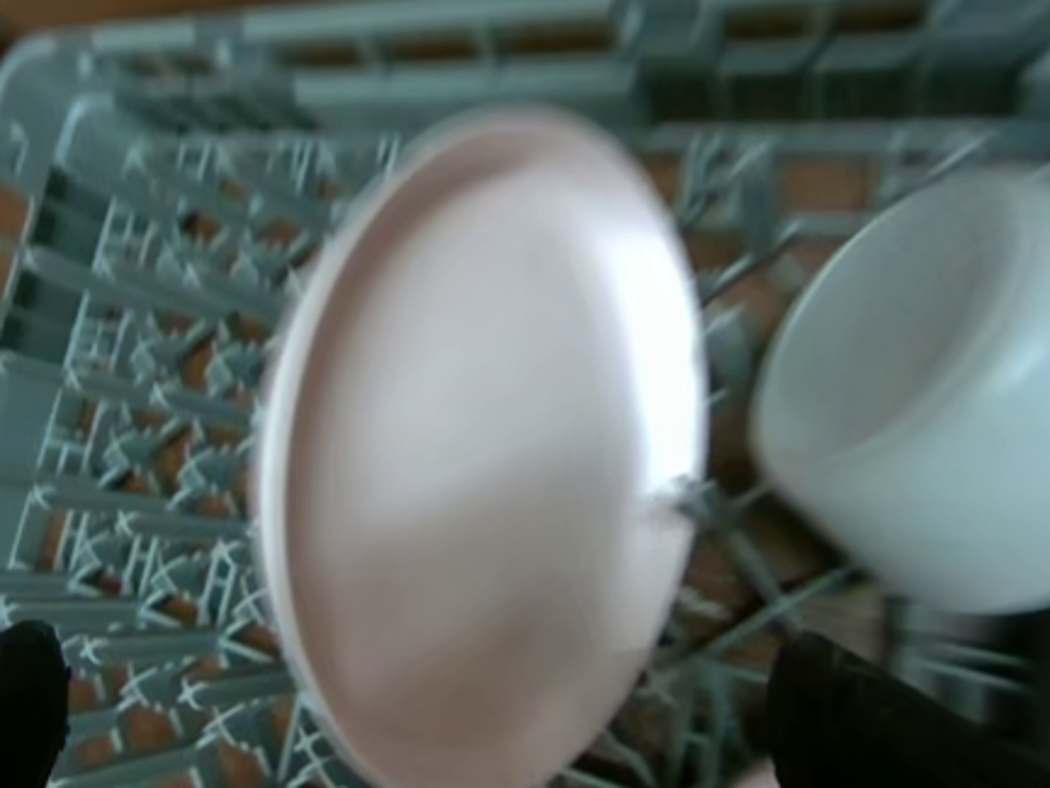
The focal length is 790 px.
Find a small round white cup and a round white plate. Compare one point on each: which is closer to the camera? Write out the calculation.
Small round white cup: at (973, 404), depth ≈ 17.6 cm
Round white plate: at (480, 448), depth ≈ 24.5 cm
Compare the depths: 17.6 < 24.5
Closer to the camera: small round white cup
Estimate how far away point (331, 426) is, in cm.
20.1
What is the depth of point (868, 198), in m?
0.290
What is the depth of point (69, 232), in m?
0.446
